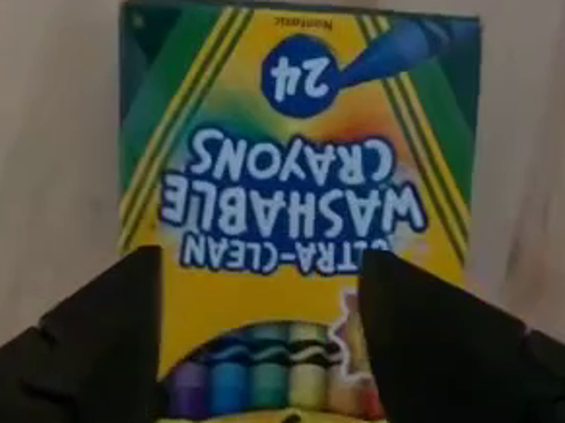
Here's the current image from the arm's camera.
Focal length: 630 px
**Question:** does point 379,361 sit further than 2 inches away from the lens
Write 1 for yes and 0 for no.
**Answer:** 1

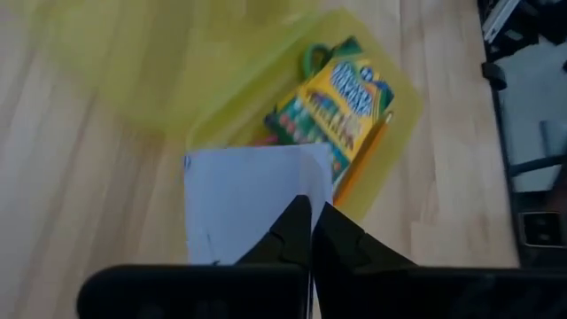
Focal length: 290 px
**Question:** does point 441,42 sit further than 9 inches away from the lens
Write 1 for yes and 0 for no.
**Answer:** 1

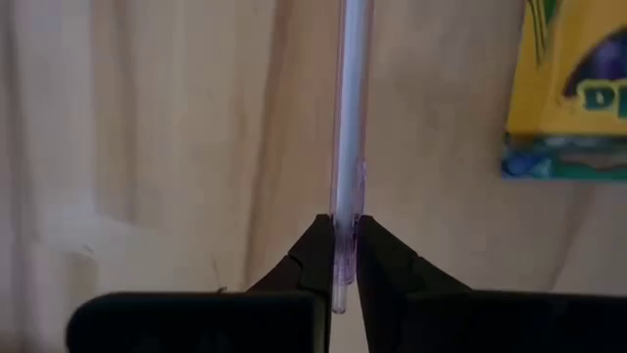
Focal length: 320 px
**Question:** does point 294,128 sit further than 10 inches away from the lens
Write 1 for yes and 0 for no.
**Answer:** 0

